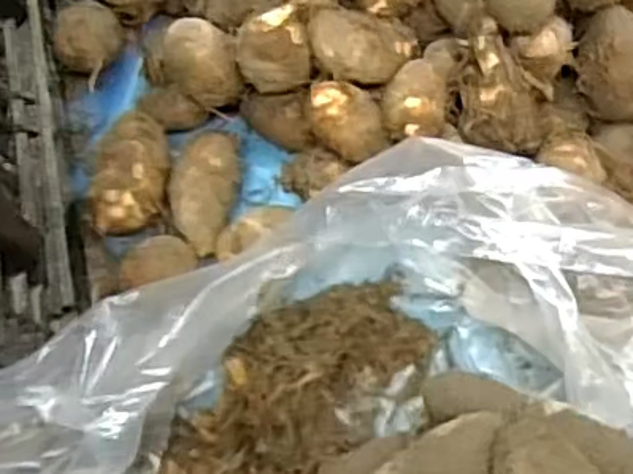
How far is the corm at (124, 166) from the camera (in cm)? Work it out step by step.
Endpoints: (140, 110), (119, 236)
Actual size ≈ 6.9 cm
Size in pixels = √((140 - 119)² + (236 - 110)²) = 128 px
Focal length ≈ 890 px
Depth = focal length × actual size / size in pixels = 890 × 6.9 / 128 = 48.0 cm
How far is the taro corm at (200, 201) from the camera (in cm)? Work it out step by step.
Endpoints: (225, 131), (199, 257)
Actual size ≈ 7.0 cm
Size in pixels = √((225 - 199)² + (257 - 131)²) = 129 px
Depth = focal length × actual size / size in pixels = 890 × 7.0 / 129 = 48.3 cm
